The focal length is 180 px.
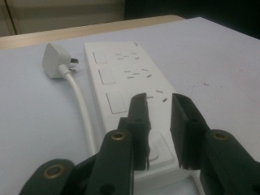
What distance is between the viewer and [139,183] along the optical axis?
121 mm

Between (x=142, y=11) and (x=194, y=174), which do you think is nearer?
(x=194, y=174)

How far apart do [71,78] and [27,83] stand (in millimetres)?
60

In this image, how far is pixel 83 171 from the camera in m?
0.064

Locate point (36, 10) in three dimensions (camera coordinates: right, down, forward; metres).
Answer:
(-0.653, -0.611, 1.272)

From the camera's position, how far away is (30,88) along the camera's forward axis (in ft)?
0.698

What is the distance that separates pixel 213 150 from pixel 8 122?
0.182 m

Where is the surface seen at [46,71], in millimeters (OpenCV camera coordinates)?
(-104, -33, 228)

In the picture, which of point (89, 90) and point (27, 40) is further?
point (27, 40)

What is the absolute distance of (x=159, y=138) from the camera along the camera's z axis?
142 millimetres

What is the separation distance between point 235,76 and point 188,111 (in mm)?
253

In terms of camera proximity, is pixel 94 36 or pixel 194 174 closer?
pixel 194 174

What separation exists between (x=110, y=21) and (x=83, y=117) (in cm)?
170.7

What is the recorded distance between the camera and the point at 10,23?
122.3 centimetres

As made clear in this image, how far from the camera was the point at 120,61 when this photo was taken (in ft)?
0.762

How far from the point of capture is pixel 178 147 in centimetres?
8.5

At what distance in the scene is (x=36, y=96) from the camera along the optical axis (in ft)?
0.668
